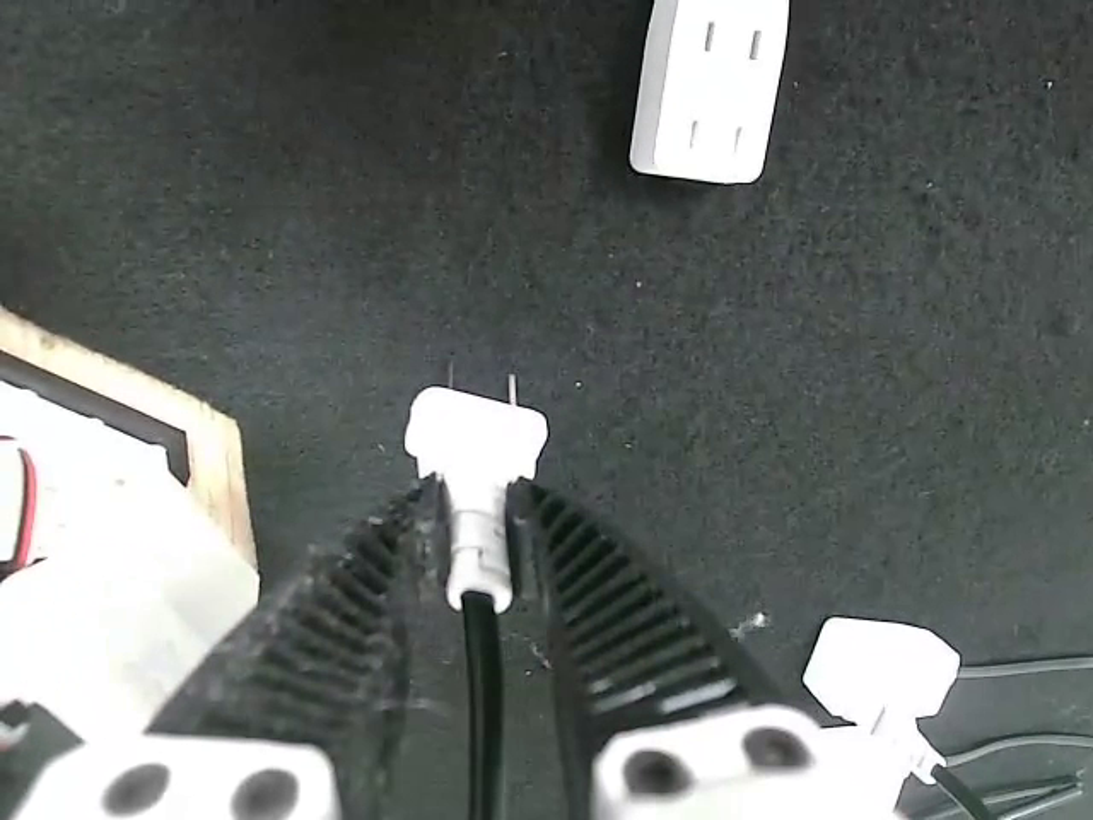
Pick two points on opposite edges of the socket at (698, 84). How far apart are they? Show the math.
Physical span ≈ 3.3 cm
Endpoints: (641, 76), (776, 96)
Apparent span = √((776 − 641)² + (96 − 76)²) = 136 px
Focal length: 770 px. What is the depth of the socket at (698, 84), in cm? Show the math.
Distance = focal length × physical span / apparent span = 770 × 3.3 / 136 = 18.7 cm
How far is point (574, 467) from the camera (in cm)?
23.1
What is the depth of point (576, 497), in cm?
23.4
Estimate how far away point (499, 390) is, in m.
0.217
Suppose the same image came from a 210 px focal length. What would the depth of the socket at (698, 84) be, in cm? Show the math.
Distance = focal length × physical span / apparent span = 210 × 3.3 / 136 = 5.1 cm
